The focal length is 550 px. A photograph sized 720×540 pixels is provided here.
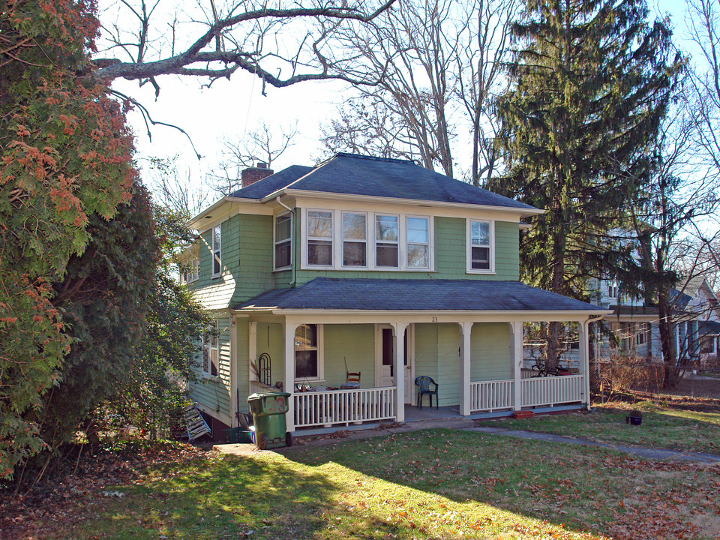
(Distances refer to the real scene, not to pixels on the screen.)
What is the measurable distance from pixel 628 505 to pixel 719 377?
23.8 meters

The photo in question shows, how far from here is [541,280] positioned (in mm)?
21810

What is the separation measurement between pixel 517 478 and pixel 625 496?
5.01ft

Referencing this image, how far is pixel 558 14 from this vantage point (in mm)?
20728

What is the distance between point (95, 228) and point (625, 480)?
28.8 feet

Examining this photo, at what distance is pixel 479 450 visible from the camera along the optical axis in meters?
10.4

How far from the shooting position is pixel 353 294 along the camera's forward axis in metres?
13.1

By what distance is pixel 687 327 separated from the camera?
3635 centimetres

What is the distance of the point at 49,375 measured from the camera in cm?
591

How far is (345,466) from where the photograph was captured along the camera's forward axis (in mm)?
9465

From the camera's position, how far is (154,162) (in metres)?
12.4

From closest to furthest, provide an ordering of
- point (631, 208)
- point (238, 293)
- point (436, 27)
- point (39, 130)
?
point (39, 130), point (238, 293), point (631, 208), point (436, 27)

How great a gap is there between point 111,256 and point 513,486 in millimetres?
6839

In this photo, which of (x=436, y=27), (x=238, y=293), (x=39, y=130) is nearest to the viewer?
(x=39, y=130)

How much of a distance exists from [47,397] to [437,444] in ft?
22.7

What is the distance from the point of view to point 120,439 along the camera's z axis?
10.4 metres

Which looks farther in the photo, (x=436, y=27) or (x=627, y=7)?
(x=436, y=27)

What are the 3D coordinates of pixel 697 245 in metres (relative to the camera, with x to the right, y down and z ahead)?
(12.16, -0.88, 19.85)

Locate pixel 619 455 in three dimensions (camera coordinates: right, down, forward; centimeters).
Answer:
(482, 344, 1022)

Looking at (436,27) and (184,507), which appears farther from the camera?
(436,27)

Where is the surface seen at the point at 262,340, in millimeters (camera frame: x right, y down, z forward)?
(-2575, 1879, 14718)

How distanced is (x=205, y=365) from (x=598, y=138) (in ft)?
52.4

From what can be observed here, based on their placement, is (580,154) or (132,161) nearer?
(132,161)
